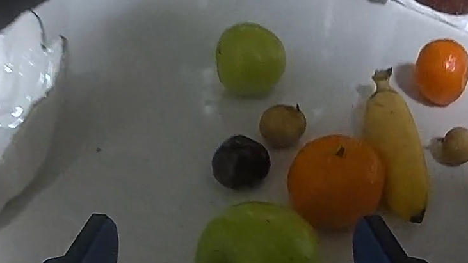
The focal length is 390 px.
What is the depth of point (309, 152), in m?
0.184
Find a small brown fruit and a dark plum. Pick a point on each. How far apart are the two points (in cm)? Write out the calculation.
Small brown fruit: pixel (283, 125), depth ≈ 22.2 cm
Dark plum: pixel (241, 162), depth ≈ 20.2 cm
Difference in the image plane ≈ 3.0 cm
Depth difference = 22.2 - 20.2 = 2.0 cm
Straight-line distance = √(difference in the image plane² + depth difference²) = √(3.0² + 2.0²) = 3.6 cm
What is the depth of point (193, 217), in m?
0.198
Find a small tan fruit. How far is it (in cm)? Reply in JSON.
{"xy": [454, 146], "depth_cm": 20.9}
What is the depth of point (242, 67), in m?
0.245
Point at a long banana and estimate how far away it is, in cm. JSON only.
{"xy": [397, 153], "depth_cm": 19.6}
